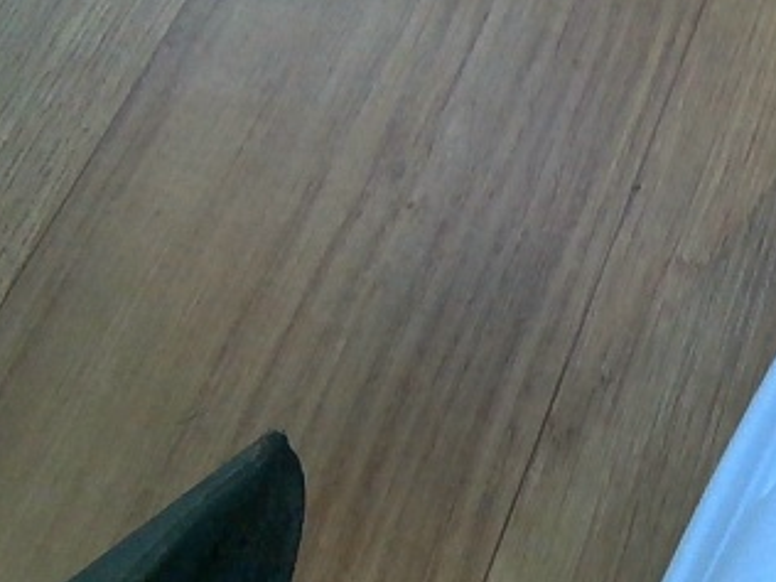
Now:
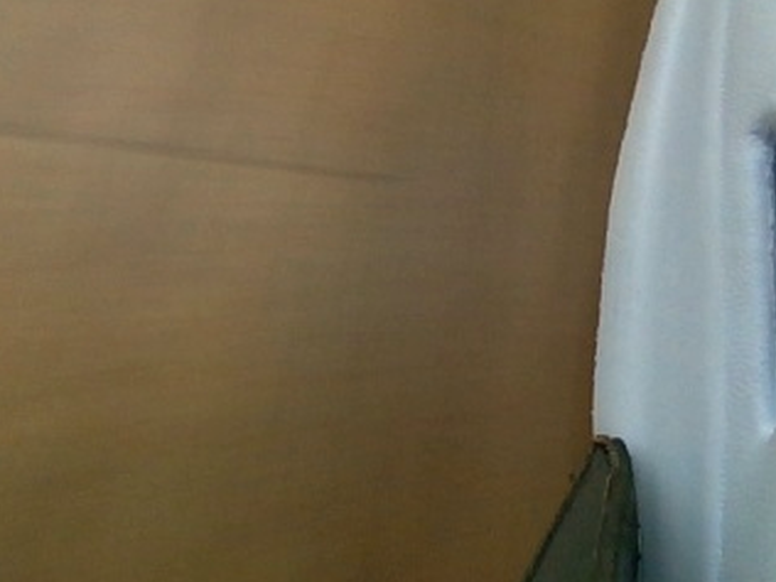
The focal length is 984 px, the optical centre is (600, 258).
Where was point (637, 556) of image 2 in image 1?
on the gripper
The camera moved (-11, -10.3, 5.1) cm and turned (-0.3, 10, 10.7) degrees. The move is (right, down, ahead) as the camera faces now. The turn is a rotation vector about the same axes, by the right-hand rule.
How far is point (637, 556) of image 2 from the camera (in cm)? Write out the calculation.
Same point in image 1: it moves with the camera, so can't triangulate
Depth ≈ 7.7 cm
